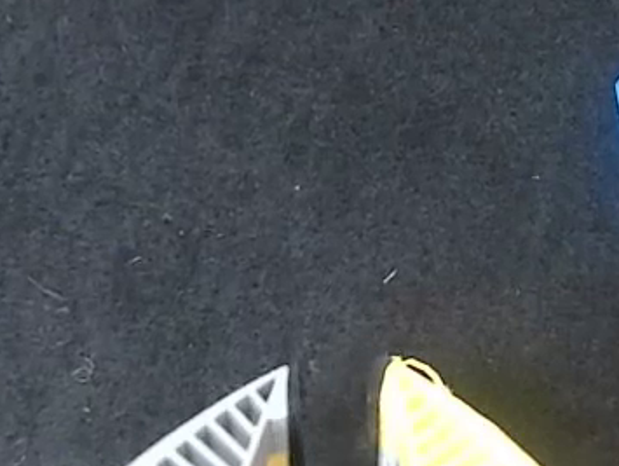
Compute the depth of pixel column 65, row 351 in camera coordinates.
15.7 cm

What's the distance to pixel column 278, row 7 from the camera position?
18.4 cm

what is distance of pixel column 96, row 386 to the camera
15.5 cm

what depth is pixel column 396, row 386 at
12.8 cm

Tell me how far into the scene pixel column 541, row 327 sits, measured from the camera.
15.8 cm

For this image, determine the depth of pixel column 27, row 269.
16.3 cm

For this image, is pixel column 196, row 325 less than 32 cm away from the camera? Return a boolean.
true

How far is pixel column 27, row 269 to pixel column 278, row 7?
8.0 cm

